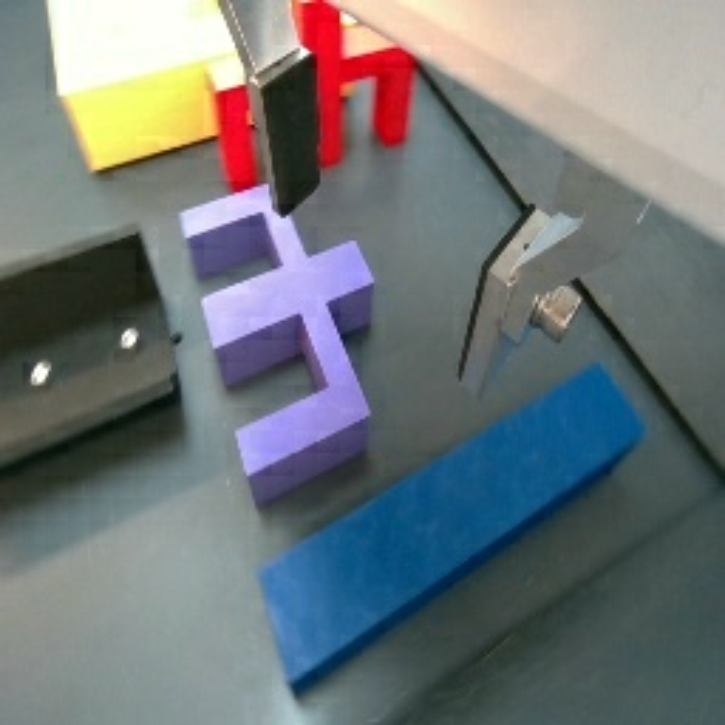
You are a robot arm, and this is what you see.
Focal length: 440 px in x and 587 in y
Operator: Could you check which is nearer to the camera, point (134, 621) or point (191, 386)? Return JSON.
Robot: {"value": "point (134, 621)"}
Operator: Could you check which is nearer to the camera, point (463, 647) or point (457, 310)? Return JSON.
Robot: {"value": "point (463, 647)"}
Operator: Could you check which is nearer to the camera, point (630, 641) or point (60, 497)? Return JSON.
Robot: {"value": "point (630, 641)"}
Operator: What depth would a depth sensor at the camera report for point (465, 426) in millimetres? Return JSON.
Robot: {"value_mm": 266}
Operator: Straight-line distance, point (465, 426) to point (463, 647) in millimetres? Return JSON.
Robot: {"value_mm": 93}
Operator: I'd like to know the distance between point (134, 621) and point (191, 386). Answer in millimetres. Return JSON.
Robot: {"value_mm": 102}
